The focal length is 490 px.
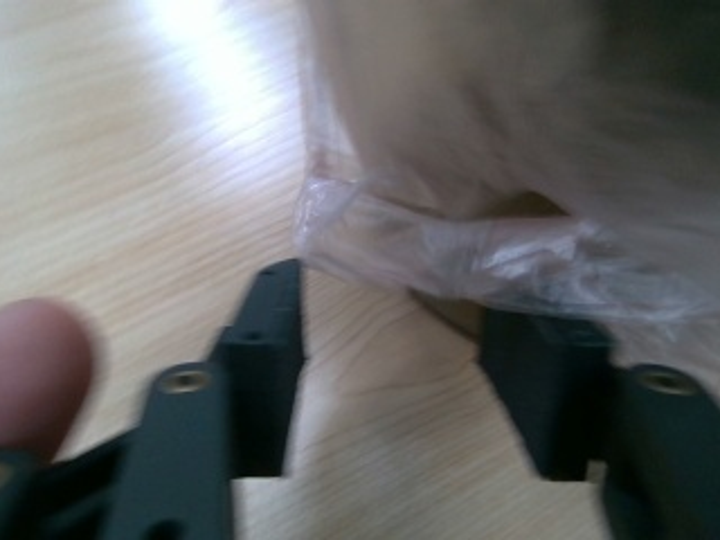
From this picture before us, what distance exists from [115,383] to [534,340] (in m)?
0.123

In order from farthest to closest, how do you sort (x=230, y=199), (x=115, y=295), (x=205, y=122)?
(x=205, y=122)
(x=230, y=199)
(x=115, y=295)

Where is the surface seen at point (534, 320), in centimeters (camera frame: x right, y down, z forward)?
(2.9, 0.8, 8.2)

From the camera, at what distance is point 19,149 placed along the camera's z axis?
206 millimetres

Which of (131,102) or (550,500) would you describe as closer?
(550,500)

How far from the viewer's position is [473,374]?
0.139 meters

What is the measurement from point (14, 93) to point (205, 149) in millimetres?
111

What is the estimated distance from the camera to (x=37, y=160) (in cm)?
20.2

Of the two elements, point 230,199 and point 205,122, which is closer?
point 230,199

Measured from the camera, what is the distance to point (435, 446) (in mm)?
128

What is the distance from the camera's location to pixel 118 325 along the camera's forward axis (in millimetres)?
157

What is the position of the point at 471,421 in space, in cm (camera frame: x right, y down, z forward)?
(3.0, 4.1, 13.2)

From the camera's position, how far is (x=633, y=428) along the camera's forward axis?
6.3 centimetres

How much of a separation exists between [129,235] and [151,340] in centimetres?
4.8

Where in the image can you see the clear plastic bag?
(502,246)

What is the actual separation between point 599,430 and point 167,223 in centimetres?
15.7

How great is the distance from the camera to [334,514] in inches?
4.71

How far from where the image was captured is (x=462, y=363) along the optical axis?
14.2 centimetres
